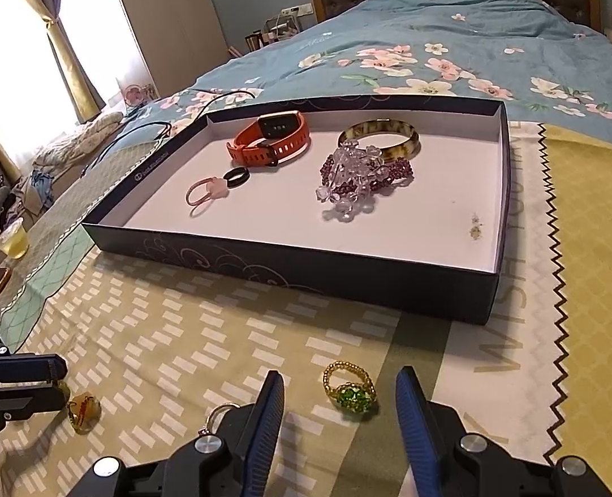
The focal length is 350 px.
(1) Are the camera and the green stone less than 80 mm apart? (Use NOT_FOUND if it's out of view.)
Solution: nope
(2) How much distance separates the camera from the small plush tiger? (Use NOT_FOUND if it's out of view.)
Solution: NOT_FOUND
